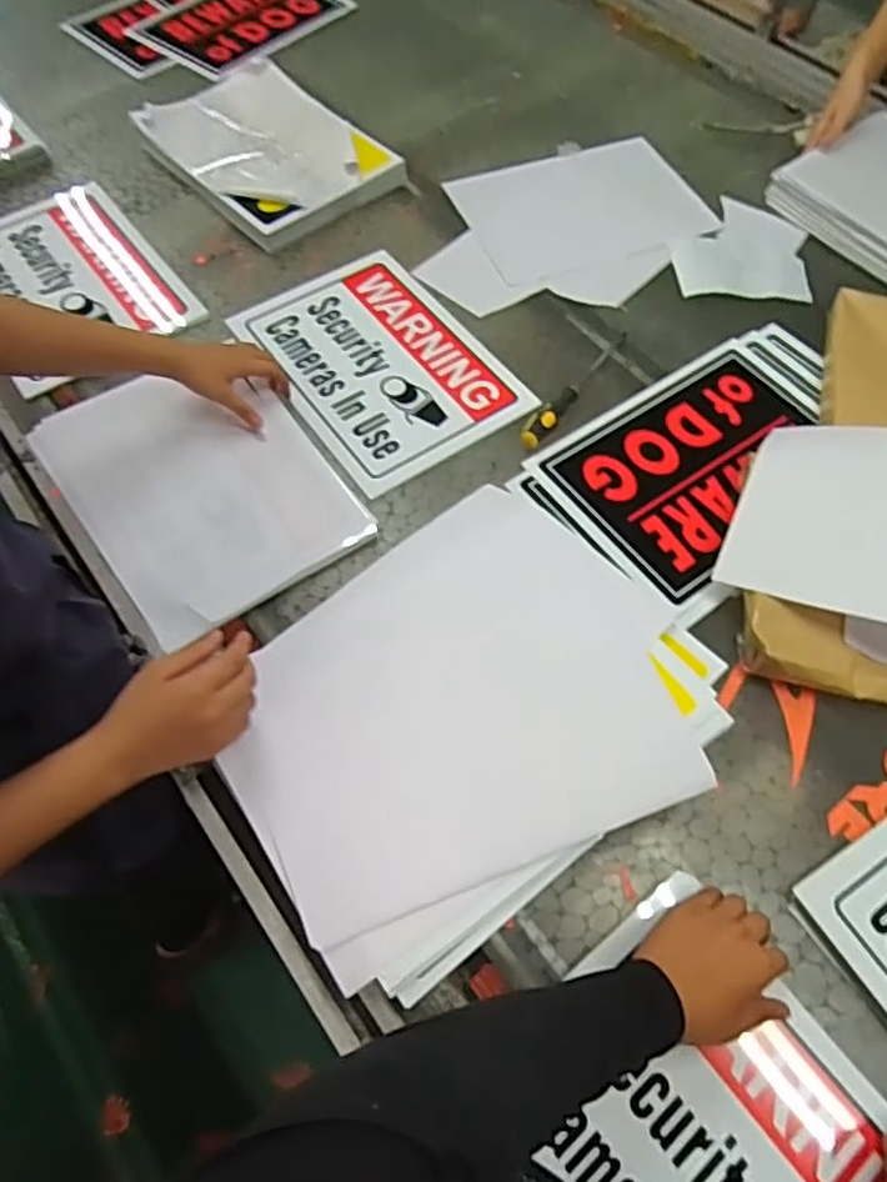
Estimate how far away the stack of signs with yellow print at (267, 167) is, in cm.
113.3
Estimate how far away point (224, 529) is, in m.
0.822
